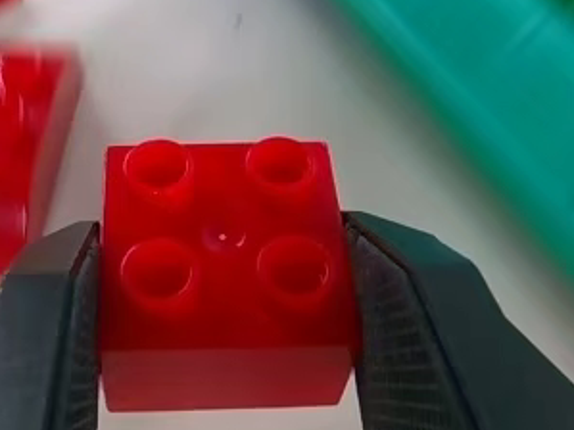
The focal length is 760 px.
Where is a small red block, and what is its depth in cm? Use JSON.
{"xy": [227, 271], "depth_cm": 9.1}
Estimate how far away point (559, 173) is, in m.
0.131
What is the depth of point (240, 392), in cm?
9.6
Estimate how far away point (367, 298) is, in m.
0.086
